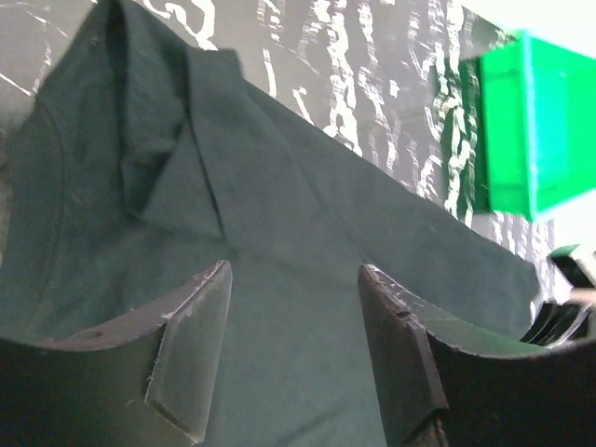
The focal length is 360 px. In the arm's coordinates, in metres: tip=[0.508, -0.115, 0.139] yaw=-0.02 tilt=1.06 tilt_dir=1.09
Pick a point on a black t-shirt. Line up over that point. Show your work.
Black t-shirt: at (158, 168)
Going straight down, the gripper lands at: (185, 258)
Offset right in the image ≈ -0.020 m
Offset up in the image ≈ 0.057 m
Image right, in the arm's axes = (cos(yaw), sin(yaw)) = (cos(-0.02), sin(-0.02)) = (1.000, -0.020)
Image up, in the arm's axes = (-sin(yaw), cos(yaw)) = (0.020, 1.000)
Move = offset right * image right + offset up * image up = -0.020 * (1.000, -0.020) + 0.057 * (0.020, 1.000) = (-0.019, 0.057) m
New position = tip + move = (0.508, -0.115) + (-0.019, 0.057) = (0.489, -0.058) m
Length of the move = sqrt((-0.019)^2 + 0.057^2) = 0.060 m
Lined up to begin with (within 0.02 m)? 0.060 >= 0.02, so no
